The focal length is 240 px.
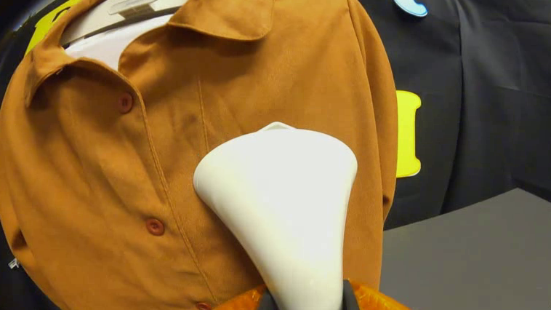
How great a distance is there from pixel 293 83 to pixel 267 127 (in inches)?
1.55

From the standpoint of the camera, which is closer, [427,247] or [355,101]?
[355,101]

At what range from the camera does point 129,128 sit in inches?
5.16

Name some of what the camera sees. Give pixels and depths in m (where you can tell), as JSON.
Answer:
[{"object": "white garment steamer", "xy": [285, 203]}, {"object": "black cloth wall", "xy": [529, 92]}, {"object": "brown button-up shirt", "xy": [129, 151], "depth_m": 0.134}, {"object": "grey tabletop", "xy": [479, 268], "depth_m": 0.186}]

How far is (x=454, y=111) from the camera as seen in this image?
742mm

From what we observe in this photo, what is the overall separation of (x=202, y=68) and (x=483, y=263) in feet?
1.282

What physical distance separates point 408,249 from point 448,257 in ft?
0.198

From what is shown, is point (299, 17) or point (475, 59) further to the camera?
point (475, 59)

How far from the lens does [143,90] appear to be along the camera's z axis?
0.129 meters

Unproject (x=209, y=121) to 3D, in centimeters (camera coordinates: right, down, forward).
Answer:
(-4.2, -2.5, 14.7)

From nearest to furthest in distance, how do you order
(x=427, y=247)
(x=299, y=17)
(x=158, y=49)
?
(x=158, y=49) < (x=299, y=17) < (x=427, y=247)

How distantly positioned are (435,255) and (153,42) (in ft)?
1.292

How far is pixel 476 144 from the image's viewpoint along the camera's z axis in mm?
724

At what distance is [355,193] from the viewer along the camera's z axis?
6.54 inches

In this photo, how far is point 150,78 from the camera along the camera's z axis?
0.423 ft

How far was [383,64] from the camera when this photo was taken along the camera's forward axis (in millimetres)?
179

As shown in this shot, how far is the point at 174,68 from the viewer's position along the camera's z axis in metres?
0.133

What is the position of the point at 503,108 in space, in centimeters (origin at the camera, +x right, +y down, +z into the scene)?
(88.2, -26.4, 60.2)
